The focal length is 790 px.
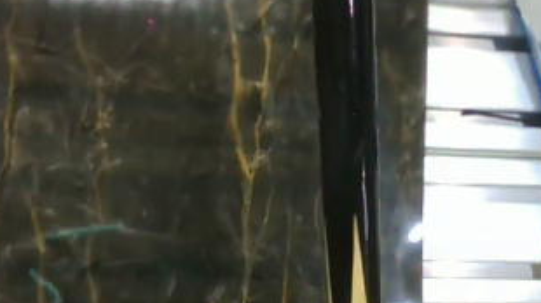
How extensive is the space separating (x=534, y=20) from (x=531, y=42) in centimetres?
1.6

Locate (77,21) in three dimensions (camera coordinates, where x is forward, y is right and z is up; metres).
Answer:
(0.382, -0.088, 0.060)

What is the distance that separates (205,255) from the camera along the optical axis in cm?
37.8

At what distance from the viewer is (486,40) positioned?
399mm

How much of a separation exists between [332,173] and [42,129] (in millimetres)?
252

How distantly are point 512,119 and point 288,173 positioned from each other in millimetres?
120

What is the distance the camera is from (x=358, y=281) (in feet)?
0.501

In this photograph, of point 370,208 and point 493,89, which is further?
point 493,89

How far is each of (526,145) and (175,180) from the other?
178 millimetres

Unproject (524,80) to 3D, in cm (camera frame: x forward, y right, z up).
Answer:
(39.9, 13.2, 3.7)

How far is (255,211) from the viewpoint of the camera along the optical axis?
382 millimetres

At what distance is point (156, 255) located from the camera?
377 mm

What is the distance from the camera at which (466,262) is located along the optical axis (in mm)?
389

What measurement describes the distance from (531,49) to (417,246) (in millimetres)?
118

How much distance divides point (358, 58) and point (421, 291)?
0.257 m

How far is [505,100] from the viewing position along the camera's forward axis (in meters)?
0.398

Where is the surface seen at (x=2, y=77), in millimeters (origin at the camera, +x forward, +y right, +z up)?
(377, -120, 34)

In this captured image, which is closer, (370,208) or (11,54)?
(370,208)

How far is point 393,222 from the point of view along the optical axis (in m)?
0.387

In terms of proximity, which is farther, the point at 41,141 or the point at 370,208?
the point at 41,141

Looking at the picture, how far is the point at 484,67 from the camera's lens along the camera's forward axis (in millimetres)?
398
